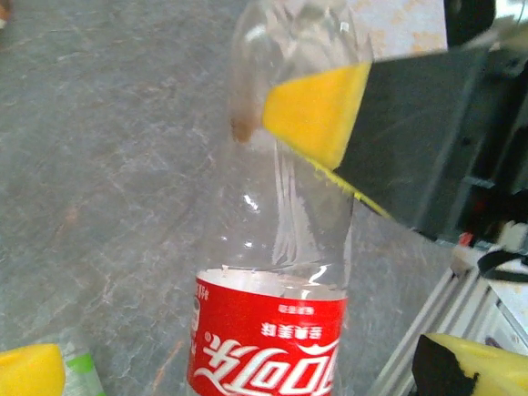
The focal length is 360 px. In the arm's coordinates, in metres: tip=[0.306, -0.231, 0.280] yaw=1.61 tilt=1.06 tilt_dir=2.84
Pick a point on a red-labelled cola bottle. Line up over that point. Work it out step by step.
Red-labelled cola bottle: pixel (267, 350)
Going straight down, the gripper lands at: (91, 393)
Offset right in the image ≈ 0.029 m
Offset up in the image ≈ 0.007 m
Image right, in the arm's axes = (cos(yaw), sin(yaw)) = (cos(1.61), sin(1.61)) = (-0.039, 0.999)
Image up, in the arm's axes = (-sin(yaw), cos(yaw)) = (-0.999, -0.039)
Move = offset right × image right + offset up × image up = 0.029 × (-0.039, 0.999) + 0.007 × (-0.999, -0.039) = (-0.008, 0.029) m
Target = tip + move = (0.306, -0.231) + (-0.008, 0.029) = (0.298, -0.202) m
Distance to move = √((-0.008)² + 0.029²) = 0.030 m
Lined up to begin with (within 0.02 m)? 0.030 ≥ 0.02, so no
